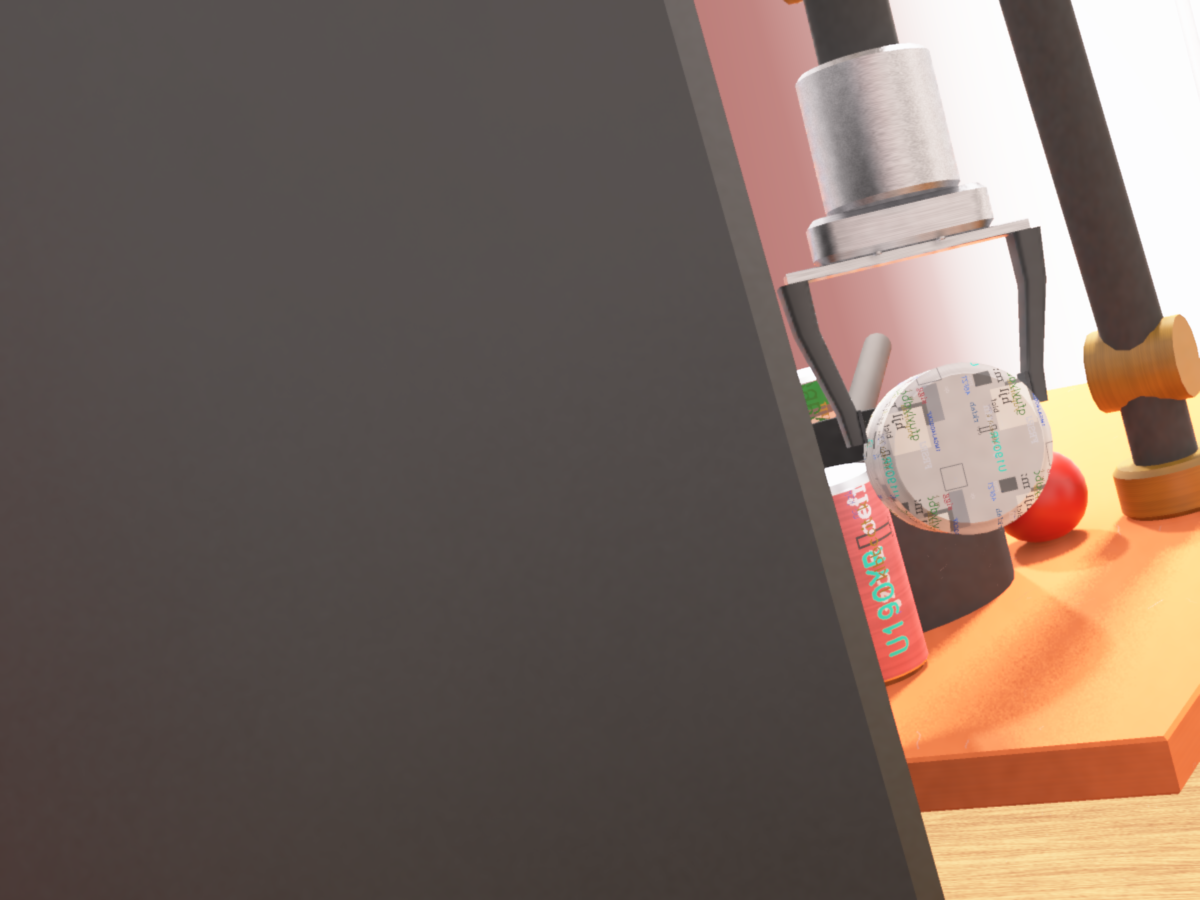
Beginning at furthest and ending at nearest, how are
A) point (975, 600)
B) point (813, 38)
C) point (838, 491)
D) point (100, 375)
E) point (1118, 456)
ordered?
point (1118, 456) > point (975, 600) > point (838, 491) > point (813, 38) > point (100, 375)

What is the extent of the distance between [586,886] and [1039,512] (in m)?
0.670

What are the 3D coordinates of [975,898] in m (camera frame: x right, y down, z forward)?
(0.594, 0.709, 3.189)

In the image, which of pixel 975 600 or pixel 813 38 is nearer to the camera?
pixel 813 38

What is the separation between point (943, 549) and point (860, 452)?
0.602 feet

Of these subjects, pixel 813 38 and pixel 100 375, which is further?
pixel 813 38

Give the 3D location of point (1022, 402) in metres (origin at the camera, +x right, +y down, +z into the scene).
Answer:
(0.214, -0.024, 1.020)

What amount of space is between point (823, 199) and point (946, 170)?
0.067 meters

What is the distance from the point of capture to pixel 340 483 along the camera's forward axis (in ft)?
2.532

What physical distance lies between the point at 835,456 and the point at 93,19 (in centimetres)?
76.5

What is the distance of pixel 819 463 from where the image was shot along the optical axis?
26.99 inches

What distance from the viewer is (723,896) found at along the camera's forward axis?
73.3cm

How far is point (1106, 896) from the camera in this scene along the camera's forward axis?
10.031ft

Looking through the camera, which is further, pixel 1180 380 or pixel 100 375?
pixel 1180 380

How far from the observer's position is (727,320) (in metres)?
0.668

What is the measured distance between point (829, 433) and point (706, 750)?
0.724 metres

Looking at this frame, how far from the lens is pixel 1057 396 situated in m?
1.902

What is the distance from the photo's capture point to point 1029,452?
3.346ft

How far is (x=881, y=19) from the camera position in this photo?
105.5 cm

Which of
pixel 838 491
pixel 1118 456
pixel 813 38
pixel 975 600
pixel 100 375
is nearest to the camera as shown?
pixel 100 375

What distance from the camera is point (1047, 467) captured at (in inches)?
40.29

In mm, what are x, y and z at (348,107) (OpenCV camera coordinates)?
(-90, -123, 722)

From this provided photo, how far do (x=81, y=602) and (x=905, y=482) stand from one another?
411 millimetres
